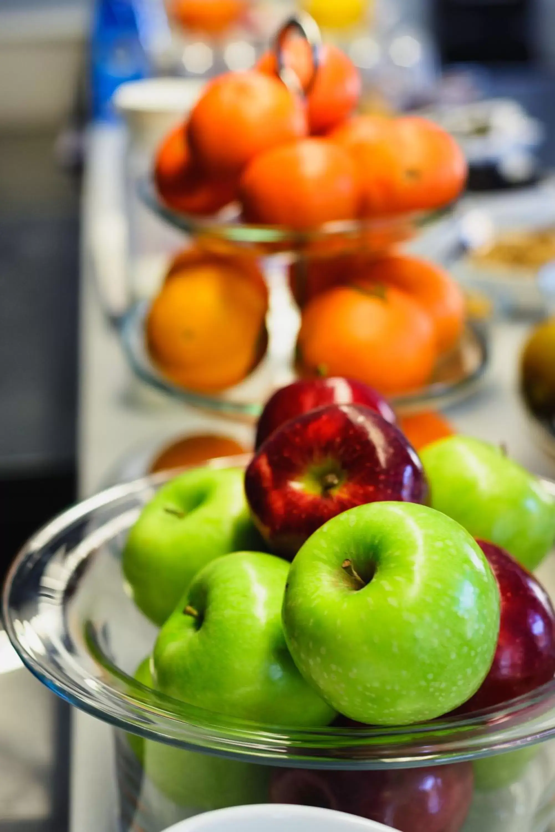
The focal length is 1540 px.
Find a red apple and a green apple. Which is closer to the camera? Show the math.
Red apple: pixel (328, 472), depth ≈ 67.2 cm
Green apple: pixel (393, 612), depth ≈ 60.4 cm
Comparison: 60.4 < 67.2
Answer: green apple
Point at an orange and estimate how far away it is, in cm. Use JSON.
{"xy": [208, 324], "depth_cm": 91.0}
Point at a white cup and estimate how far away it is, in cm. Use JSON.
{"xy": [155, 106], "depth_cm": 135.7}
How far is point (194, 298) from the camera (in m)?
0.914
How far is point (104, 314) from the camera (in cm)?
123.9
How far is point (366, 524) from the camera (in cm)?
62.5
